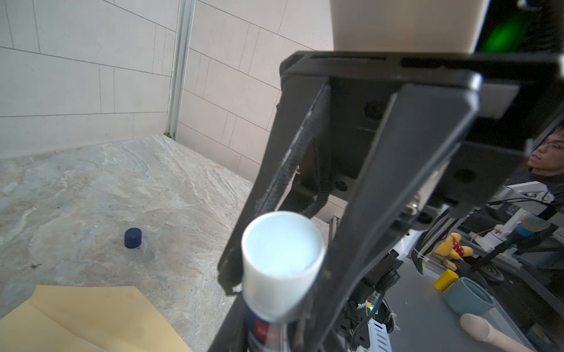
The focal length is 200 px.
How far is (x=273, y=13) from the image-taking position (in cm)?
59.2

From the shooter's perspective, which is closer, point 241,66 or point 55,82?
point 55,82

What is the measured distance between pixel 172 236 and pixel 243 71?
545mm

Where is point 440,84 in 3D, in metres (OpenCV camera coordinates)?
(0.051, -0.030, 0.060)

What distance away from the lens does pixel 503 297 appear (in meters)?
0.703

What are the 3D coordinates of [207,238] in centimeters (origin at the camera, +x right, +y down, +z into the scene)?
(-14.3, 10.7, 43.5)

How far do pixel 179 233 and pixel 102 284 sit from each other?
143 millimetres

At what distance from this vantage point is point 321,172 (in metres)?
0.108

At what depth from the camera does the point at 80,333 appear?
0.243 metres

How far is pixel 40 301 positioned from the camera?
0.251 metres

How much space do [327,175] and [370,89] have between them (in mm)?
50

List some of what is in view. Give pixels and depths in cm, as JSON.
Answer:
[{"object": "open glue stick", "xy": [282, 262], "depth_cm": 5.9}]

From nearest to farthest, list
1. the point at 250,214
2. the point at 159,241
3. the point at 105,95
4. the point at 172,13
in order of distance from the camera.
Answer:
the point at 250,214 → the point at 159,241 → the point at 105,95 → the point at 172,13

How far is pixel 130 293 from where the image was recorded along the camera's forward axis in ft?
0.870

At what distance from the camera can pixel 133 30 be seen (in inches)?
21.61

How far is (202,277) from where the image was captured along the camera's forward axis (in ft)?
1.181

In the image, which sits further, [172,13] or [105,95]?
[172,13]
